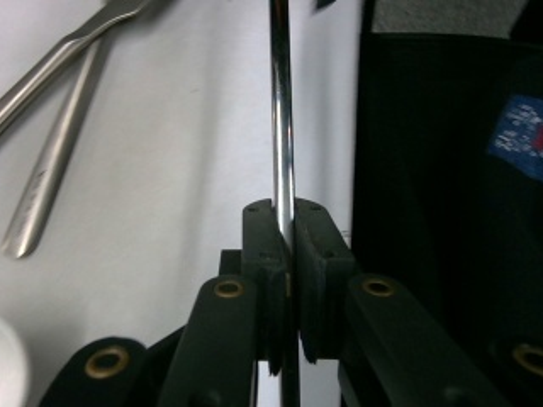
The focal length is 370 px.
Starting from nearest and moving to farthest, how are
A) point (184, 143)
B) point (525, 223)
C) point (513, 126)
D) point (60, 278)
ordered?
point (60, 278), point (184, 143), point (525, 223), point (513, 126)

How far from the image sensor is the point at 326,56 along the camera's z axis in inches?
7.32

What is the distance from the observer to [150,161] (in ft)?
0.541

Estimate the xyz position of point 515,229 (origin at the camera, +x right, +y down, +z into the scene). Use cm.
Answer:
(12.9, 1.4, 20.2)

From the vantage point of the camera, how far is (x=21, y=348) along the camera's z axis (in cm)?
13.2

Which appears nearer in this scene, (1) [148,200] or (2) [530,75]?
(1) [148,200]

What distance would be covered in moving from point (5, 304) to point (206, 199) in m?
0.092

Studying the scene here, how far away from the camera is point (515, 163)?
214mm

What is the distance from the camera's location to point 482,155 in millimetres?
220

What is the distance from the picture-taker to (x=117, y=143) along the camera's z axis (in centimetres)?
16.7

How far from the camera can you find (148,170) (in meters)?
0.163

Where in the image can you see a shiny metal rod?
(280, 109)

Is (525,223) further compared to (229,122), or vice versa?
(525,223)

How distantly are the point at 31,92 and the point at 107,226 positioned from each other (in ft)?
0.258

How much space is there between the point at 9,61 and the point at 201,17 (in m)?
0.101

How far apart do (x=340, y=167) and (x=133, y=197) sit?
0.093m

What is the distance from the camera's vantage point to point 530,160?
0.215m

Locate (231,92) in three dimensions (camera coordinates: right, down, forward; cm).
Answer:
(-2.0, -5.4, 17.8)
